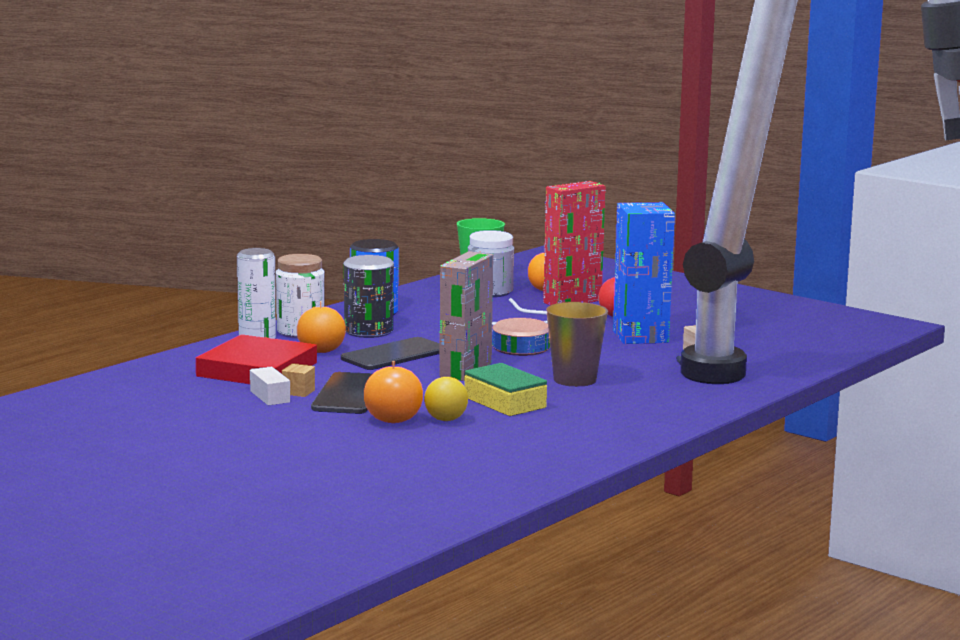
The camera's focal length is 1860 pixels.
The distance from the camera to the box located at (x=251, y=357) is 255 cm.
The 3D distance between the box located at (x=251, y=357) and the ball located at (x=446, y=399) comes to 34 cm.
The estimated distance from the block located at (x=300, y=379) to the surface at (x=474, y=247) is 59 cm.
The straight-line distance between the surface at (x=694, y=541) and the surface at (x=293, y=241) is 239 cm.
Judging by eye, the block located at (x=300, y=379) is 247 cm from the camera.
